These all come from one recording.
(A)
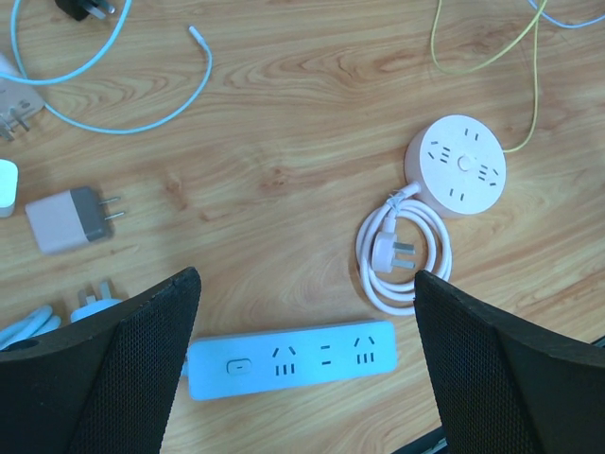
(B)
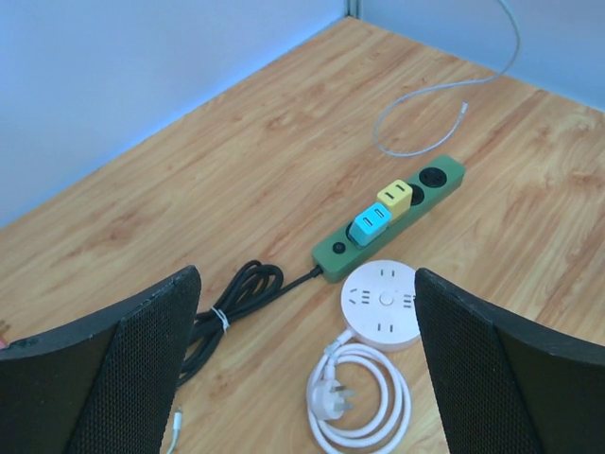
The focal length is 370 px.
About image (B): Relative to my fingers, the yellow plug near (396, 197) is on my right.
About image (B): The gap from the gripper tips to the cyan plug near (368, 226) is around 26.6 cm.
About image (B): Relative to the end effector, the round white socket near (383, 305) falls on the right.
